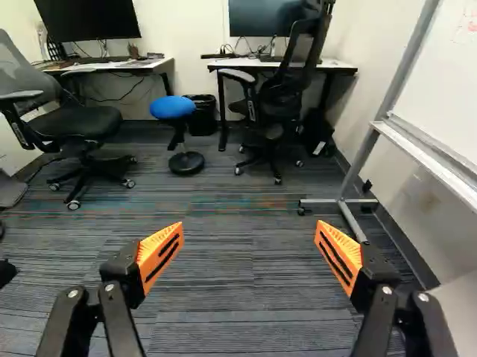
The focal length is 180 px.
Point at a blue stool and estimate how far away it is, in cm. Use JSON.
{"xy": [171, 109], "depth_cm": 120.4}
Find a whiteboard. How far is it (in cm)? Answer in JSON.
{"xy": [437, 98], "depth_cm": 58.4}
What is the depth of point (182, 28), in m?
1.663
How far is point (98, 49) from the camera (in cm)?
173.8
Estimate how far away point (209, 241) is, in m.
1.092
